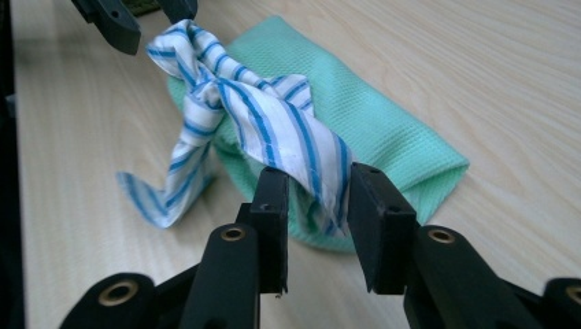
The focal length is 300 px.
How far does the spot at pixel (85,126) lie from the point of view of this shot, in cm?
Roughly 22cm.
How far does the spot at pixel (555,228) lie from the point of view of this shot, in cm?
Roughly 14cm.
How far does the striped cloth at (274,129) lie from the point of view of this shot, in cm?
Roughly 9cm.
